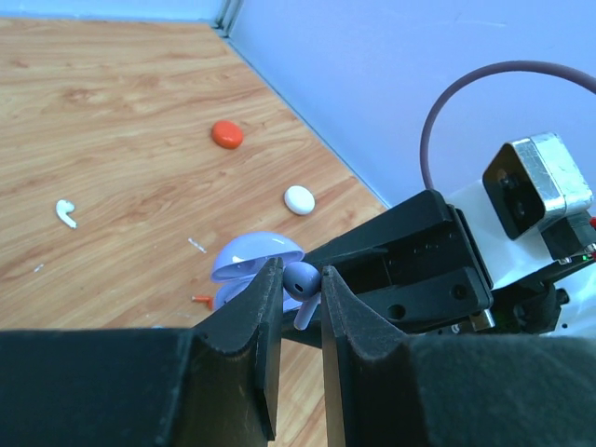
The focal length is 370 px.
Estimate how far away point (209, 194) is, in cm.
49.2
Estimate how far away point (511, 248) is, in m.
0.19
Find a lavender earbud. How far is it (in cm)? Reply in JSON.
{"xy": [301, 277], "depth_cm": 14.3}
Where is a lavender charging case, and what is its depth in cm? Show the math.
Position in the image: (240, 260)
Opposite edges: (213, 281), (287, 238)
Size in the image = √((287 - 213)² + (281 - 238)²) = 86 px
True size ≈ 4.1 cm
Depth = focal length · true size / size in the image = 370 · 4.1 / 86 = 17.6 cm
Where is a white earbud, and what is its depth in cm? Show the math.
Position in the image: (65, 207)
Opposite edges: (63, 199), (67, 225)
Size in the image = √((67 - 63)² + (225 - 199)²) = 26 px
True size ≈ 2.8 cm
Depth = focal length · true size / size in the image = 370 · 2.8 / 26 = 39.8 cm
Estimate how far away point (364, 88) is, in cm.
73.6
